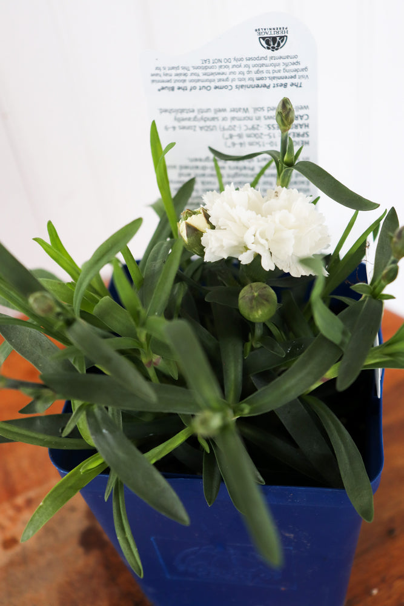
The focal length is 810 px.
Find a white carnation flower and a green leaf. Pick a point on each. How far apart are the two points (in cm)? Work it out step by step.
White carnation flower: pixel (264, 227), depth ≈ 28.1 cm
Green leaf: pixel (122, 393), depth ≈ 26.2 cm
Difference across the image ≈ 7.3 cm
Depth difference = 28.1 - 26.2 = 1.9 cm
Distance = √(difference across the image² + depth difference²) = √(7.3² + 1.9²) = 7.5 cm
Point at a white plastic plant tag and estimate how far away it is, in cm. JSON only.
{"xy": [235, 102], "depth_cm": 36.2}
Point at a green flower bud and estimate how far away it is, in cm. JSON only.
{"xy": [194, 229], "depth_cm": 29.8}
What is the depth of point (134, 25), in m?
0.39
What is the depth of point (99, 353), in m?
0.25
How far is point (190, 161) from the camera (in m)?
0.39
